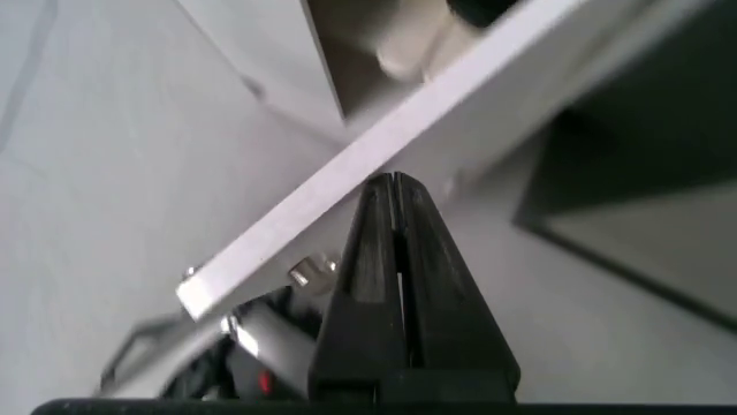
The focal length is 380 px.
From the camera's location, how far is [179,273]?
948 mm

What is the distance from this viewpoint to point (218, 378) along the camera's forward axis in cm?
71.5

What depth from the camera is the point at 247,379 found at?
0.70 m

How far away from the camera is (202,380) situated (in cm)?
70.6

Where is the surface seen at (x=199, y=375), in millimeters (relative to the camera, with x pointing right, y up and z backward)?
(-317, -320, -708)

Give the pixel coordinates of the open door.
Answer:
(484, 92)

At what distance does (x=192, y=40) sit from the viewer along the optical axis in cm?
98.5

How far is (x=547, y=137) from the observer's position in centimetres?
93.3

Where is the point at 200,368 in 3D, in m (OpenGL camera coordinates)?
(-0.316, -0.308, -0.711)

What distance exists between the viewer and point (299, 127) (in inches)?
37.57

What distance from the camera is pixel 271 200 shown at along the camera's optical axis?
945 mm
